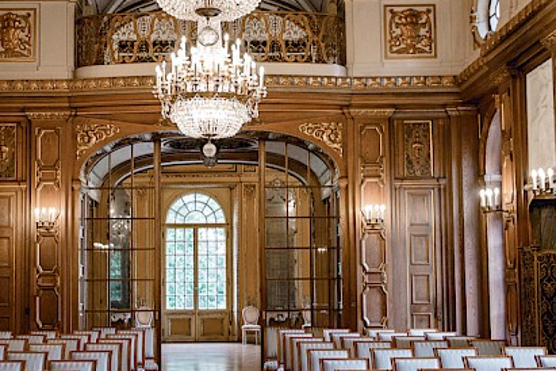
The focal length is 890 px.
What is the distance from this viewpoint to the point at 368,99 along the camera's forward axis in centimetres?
1295

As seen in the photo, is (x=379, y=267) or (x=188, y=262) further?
(x=188, y=262)

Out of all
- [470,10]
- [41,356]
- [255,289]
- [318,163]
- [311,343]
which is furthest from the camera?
[255,289]

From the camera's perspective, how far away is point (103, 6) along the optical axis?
16817 millimetres

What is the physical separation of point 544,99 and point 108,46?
6.40 metres

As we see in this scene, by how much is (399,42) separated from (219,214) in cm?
1035

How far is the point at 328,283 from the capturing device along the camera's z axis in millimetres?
15145

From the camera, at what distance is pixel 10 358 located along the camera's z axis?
753cm

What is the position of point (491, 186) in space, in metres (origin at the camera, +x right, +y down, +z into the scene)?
(2.94, 0.02, 12.59)

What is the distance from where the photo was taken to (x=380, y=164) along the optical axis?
42.7 feet

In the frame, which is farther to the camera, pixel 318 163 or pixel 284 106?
pixel 318 163

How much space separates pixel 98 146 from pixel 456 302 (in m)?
5.59

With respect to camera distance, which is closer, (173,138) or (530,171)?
(530,171)

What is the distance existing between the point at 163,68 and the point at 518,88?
4289 mm

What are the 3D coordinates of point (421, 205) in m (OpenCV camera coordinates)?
(2.05, 0.29, 13.02)

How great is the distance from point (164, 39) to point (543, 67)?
629 cm

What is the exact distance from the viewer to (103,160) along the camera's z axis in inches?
609

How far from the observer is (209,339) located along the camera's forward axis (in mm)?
21935

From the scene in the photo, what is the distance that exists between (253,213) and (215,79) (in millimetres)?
12644

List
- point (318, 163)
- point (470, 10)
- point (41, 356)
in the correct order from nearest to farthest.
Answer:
point (41, 356) < point (470, 10) < point (318, 163)

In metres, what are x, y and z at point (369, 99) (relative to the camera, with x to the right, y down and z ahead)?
(1.30, -1.23, 12.95)

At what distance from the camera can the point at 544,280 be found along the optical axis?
9541 mm

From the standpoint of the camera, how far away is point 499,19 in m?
11.2
